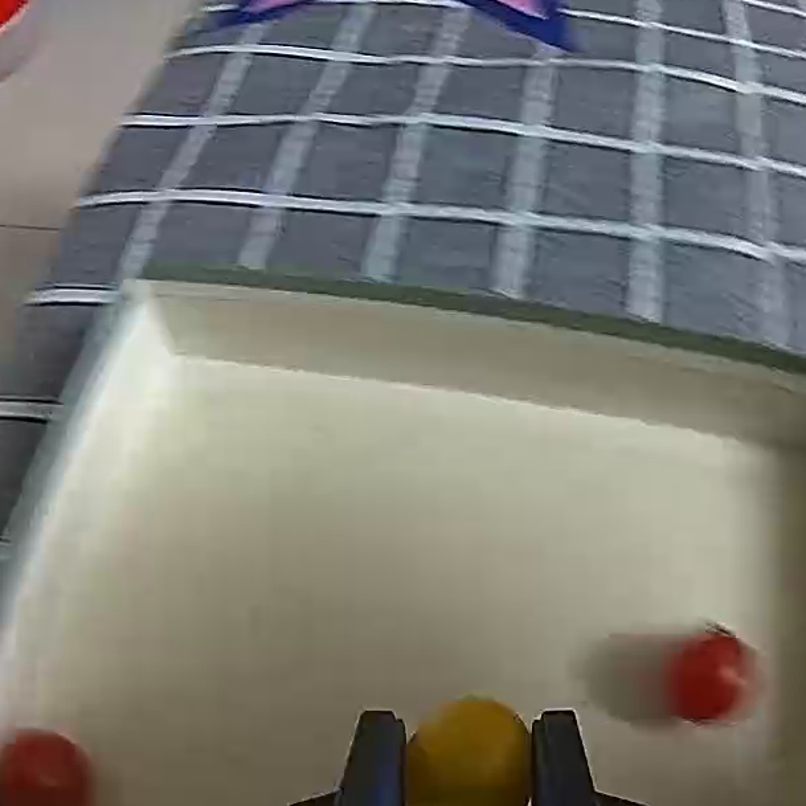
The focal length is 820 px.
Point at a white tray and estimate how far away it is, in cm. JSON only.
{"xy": [295, 514], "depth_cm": 19.4}
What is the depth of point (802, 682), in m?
0.176
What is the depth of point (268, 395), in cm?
20.9
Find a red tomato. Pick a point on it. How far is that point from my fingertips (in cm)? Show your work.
Where the fingertips would meet: pixel (467, 736), depth ~ 13.1 cm
Red tomato: pixel (714, 670), depth ~ 16.2 cm
Forward = object depth - fingertip depth = 16.2 - 13.1 = 3.1 cm
Right of the fingertips ~ 5.1 cm
Down from the fingertips ~ -0.5 cm
Total distance = sqrt(forward**2 + right**2 + down**2) = sqrt(3.1**2 + 5.1**2 + (-0.5)**2) = 6.0 cm
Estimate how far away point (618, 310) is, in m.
0.222
